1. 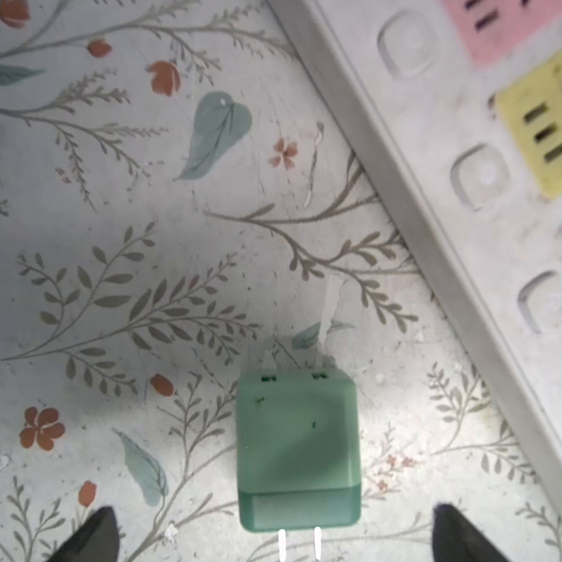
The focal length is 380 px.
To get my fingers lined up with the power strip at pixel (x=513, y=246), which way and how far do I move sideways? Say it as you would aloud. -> seven centimetres right
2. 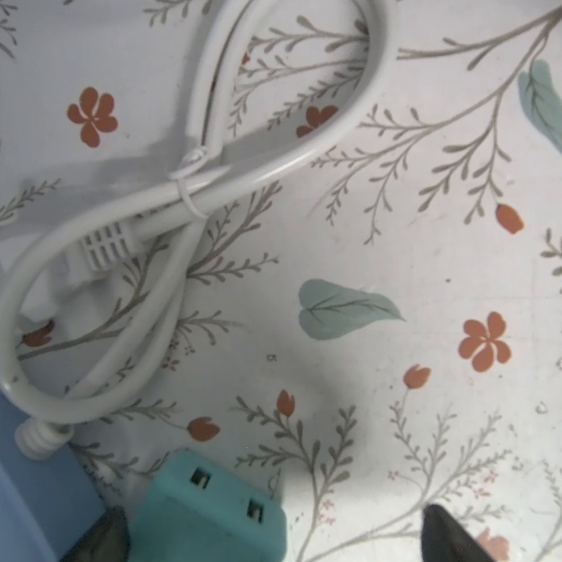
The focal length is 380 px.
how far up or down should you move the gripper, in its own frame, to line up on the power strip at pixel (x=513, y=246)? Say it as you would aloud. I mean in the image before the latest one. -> five centimetres up
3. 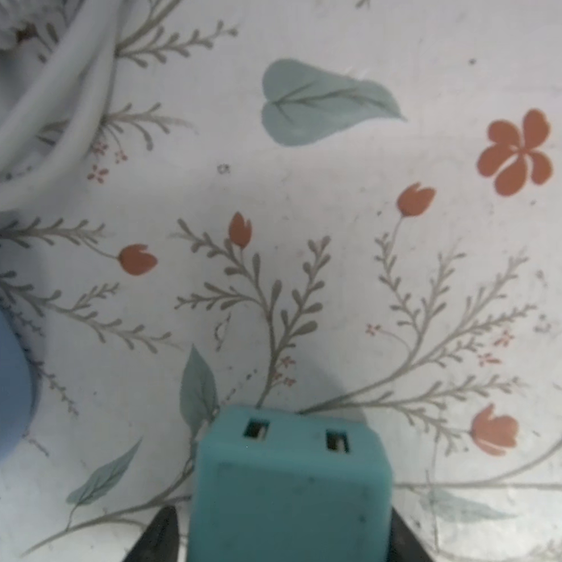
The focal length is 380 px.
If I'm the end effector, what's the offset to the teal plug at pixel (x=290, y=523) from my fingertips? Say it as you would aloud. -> zero centimetres right; two centimetres up; one centimetre back
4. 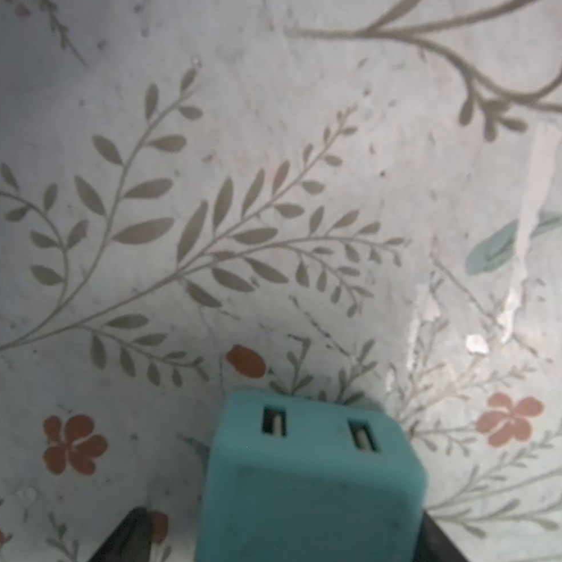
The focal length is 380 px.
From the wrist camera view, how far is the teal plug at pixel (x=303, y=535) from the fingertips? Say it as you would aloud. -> three centimetres
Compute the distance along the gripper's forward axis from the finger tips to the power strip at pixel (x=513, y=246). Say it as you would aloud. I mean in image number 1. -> five centimetres
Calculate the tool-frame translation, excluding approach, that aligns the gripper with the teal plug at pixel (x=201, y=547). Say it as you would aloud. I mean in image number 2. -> two centimetres left; one centimetre down
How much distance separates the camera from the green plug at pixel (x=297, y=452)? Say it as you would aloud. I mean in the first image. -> twelve centimetres
